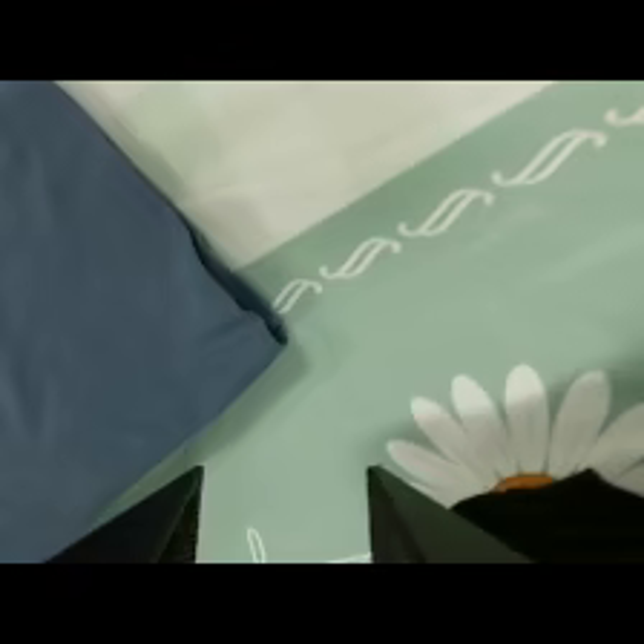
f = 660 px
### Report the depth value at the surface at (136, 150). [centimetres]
Its depth is about 28.7 cm.

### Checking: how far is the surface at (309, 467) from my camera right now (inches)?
The camera is 11.5 in from the surface at (309, 467).

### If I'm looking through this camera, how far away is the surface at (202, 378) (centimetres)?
I'd estimate 30.8 cm.

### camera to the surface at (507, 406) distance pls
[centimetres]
23.8 cm or so.

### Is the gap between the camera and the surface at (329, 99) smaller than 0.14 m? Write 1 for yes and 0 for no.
0

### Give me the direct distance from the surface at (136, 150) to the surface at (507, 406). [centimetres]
approx 18.7 cm

